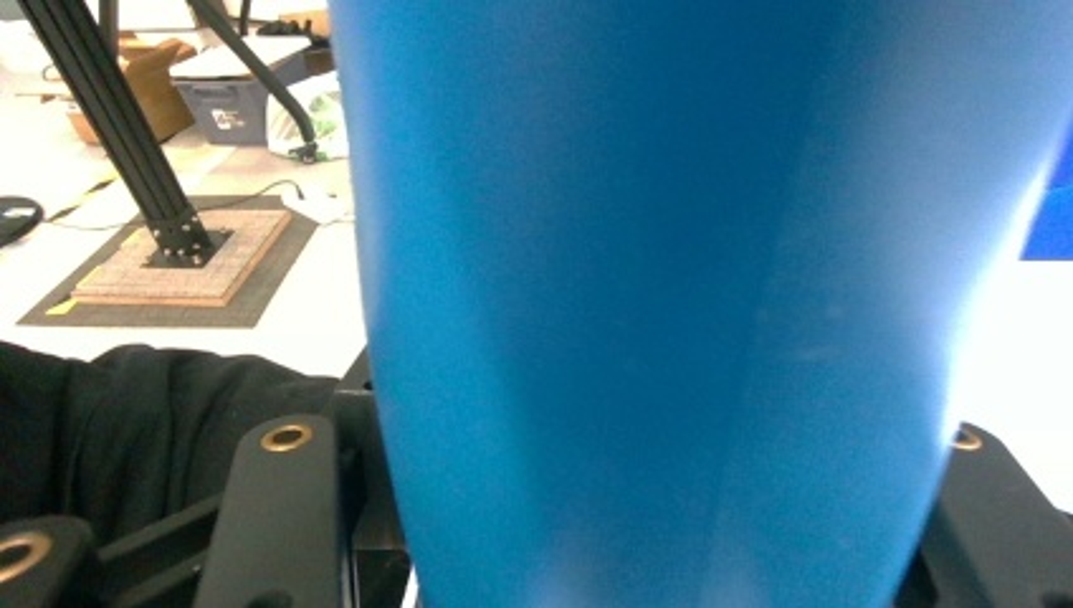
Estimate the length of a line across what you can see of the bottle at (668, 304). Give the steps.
True size ≈ 5.7 cm
Edges: (365, 304), (965, 304)
Size in pixels = 965 − 365 = 600 px
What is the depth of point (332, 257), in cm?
152.9
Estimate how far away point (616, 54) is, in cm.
3.8
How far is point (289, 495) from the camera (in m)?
0.069
